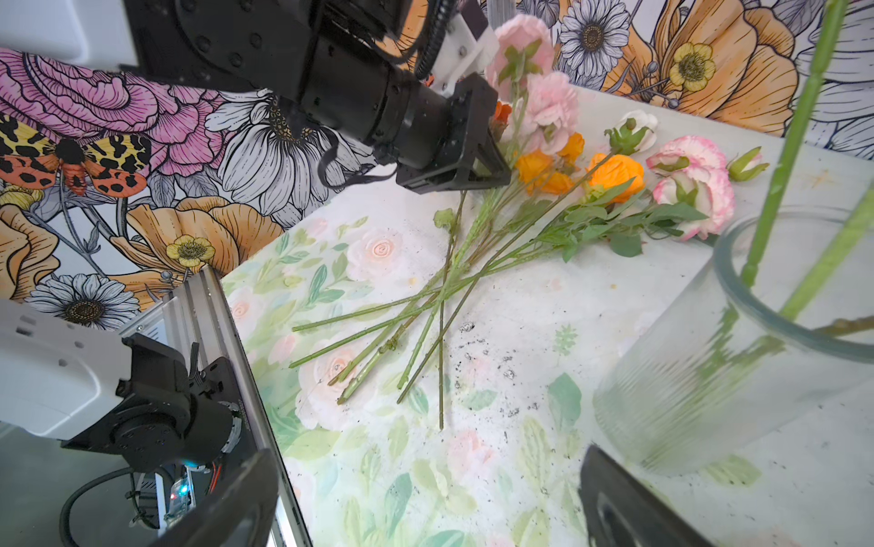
quick one: does the pink flower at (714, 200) move right or left to get to the serrated green leaf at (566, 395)? left
If the gripper picked up the vase, would it bring it closer to the camera or farther from the camera to place it at the serrated green leaf? farther
The serrated green leaf stays where it is. Does the pink flower need to move up or down in the image to get there? down
